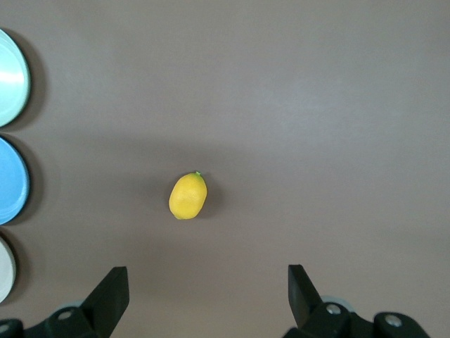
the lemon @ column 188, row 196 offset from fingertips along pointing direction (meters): 0.308
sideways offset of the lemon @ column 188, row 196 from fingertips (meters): 0.053 left
